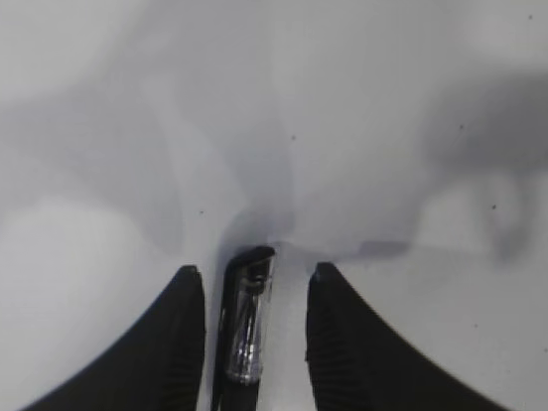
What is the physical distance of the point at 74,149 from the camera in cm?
12.8

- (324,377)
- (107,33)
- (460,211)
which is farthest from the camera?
(460,211)

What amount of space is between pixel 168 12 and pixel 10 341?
0.10 m

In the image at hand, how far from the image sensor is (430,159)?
0.458 ft

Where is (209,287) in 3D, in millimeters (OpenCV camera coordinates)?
(-18, 23, 141)

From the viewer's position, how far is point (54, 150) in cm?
12.7

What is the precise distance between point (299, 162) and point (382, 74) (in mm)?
33

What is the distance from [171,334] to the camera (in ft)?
0.28

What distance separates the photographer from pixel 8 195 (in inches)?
5.07

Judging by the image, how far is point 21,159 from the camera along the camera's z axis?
127mm

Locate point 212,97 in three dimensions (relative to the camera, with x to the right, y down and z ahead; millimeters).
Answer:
(-16, -29, 129)

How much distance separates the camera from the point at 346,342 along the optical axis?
0.275ft

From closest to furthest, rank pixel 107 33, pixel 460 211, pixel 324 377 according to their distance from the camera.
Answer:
pixel 324 377, pixel 107 33, pixel 460 211

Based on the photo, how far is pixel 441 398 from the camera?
0.07 m

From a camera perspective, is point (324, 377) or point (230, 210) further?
point (230, 210)

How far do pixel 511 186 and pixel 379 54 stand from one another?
55mm

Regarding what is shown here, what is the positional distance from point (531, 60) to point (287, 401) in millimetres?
121

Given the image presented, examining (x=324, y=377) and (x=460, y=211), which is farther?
(x=460, y=211)

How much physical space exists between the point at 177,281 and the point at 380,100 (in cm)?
7.3

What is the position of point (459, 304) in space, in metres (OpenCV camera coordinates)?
(0.055, 0.029, 0.151)

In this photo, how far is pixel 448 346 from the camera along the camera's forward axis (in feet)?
0.51

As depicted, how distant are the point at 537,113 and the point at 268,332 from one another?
9.9cm
